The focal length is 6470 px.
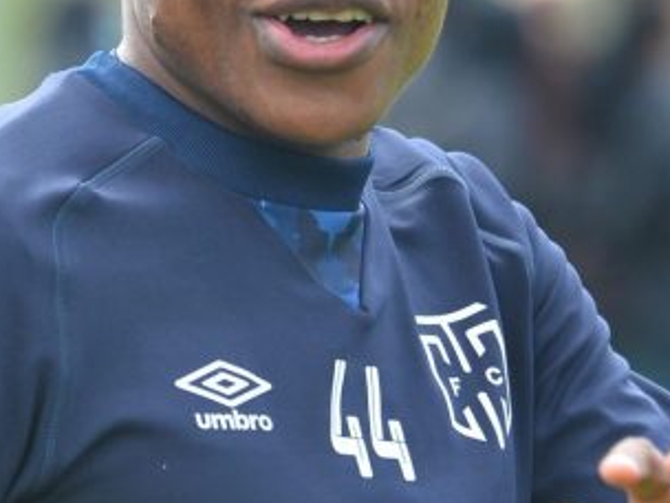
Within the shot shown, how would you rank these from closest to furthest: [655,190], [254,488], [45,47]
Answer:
[254,488], [655,190], [45,47]

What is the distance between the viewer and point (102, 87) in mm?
5002

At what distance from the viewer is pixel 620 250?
18.4 meters

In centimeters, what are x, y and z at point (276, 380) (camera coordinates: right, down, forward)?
(-4, 10, 478)

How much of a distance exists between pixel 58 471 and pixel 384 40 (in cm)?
50

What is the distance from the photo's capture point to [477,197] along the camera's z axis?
541 cm

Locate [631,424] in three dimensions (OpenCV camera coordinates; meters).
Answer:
(0.25, 0.14, 5.39)

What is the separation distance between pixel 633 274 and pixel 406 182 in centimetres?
1312

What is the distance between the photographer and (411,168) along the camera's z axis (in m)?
5.36

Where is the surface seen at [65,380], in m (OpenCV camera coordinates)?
(-0.19, 0.09, 4.59)

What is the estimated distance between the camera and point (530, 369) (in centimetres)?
530

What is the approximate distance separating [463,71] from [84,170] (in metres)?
13.4

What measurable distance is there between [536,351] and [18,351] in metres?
0.93

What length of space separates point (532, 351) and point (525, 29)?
14.3 metres

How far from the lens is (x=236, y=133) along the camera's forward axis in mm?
4952

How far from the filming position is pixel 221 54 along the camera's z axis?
16.0 ft

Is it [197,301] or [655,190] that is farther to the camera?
[655,190]

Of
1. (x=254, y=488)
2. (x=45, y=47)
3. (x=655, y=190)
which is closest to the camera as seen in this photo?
(x=254, y=488)

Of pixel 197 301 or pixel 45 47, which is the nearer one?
pixel 197 301

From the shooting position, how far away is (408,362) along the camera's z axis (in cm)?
498

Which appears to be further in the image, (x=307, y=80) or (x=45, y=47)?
(x=45, y=47)

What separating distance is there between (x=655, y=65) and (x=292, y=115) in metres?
15.5

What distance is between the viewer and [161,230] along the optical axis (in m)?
4.81
